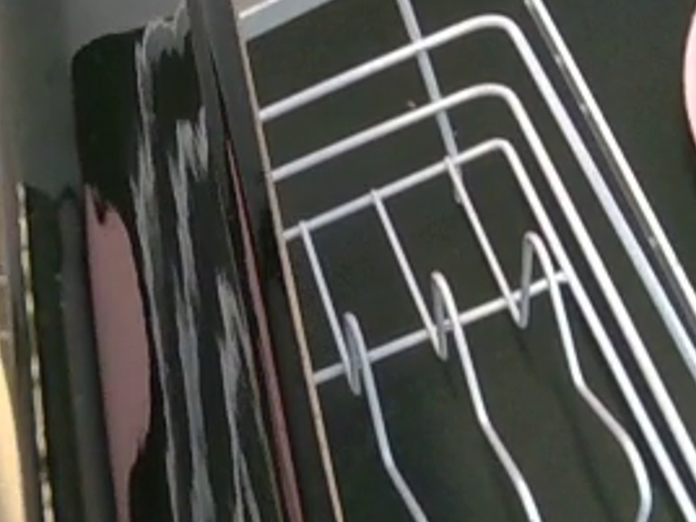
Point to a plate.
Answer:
(115, 325)

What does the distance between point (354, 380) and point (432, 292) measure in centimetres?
4.4

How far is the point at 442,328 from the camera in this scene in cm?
37.2

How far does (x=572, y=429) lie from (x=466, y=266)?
0.07 meters

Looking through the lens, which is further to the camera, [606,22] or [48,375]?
[606,22]

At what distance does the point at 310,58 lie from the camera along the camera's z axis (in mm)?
455

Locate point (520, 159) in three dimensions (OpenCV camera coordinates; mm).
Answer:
(66, -39, 399)

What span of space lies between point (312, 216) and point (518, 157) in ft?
0.28

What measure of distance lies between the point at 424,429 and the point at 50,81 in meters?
0.31

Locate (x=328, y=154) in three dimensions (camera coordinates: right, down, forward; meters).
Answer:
(-0.008, -0.040, 0.390)

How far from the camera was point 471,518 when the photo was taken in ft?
1.12

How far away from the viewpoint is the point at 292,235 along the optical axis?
412 mm

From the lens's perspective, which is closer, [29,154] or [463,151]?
[29,154]

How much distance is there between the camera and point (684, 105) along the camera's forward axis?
0.39m

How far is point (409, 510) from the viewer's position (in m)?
0.35

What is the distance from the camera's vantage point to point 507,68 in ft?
1.38

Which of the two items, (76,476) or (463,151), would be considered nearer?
(76,476)

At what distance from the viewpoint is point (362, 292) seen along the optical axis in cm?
39.3
